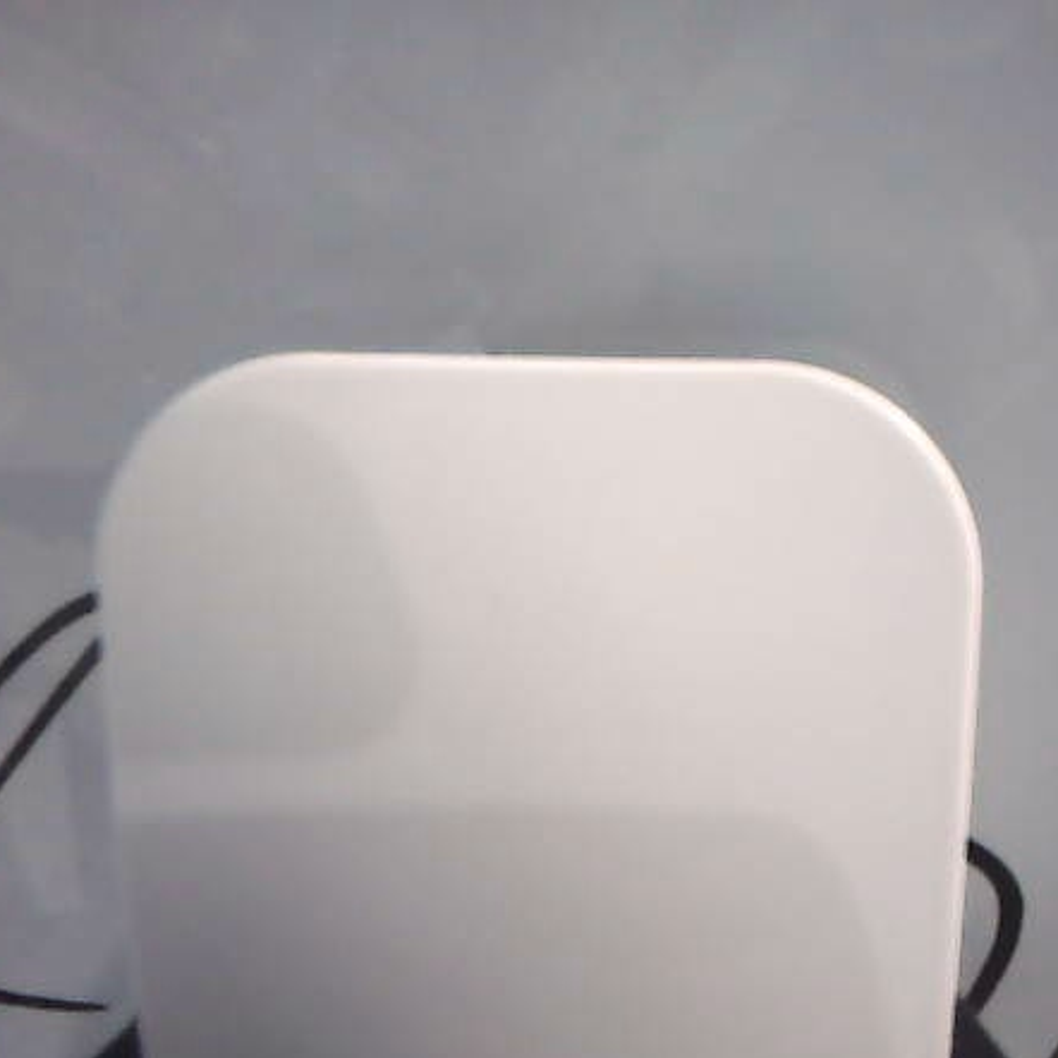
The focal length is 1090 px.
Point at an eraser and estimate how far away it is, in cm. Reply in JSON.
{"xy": [542, 745], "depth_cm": 8.7}
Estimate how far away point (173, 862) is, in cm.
8.6
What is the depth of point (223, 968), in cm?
8.8
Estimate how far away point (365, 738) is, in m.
0.086
